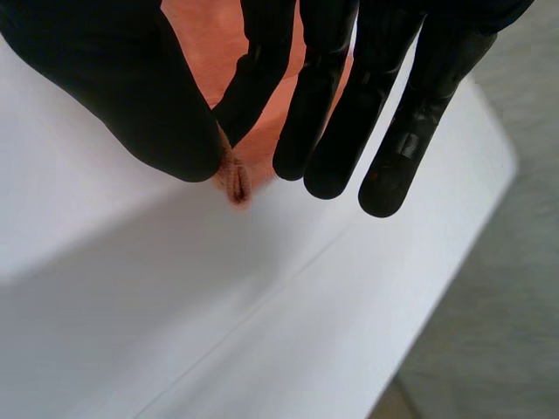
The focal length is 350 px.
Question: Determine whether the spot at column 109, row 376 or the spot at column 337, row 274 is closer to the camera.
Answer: The spot at column 109, row 376

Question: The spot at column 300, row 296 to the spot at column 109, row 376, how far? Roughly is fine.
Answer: About 143 millimeters

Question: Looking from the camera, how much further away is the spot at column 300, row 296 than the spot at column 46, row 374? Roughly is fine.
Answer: About 98 millimeters

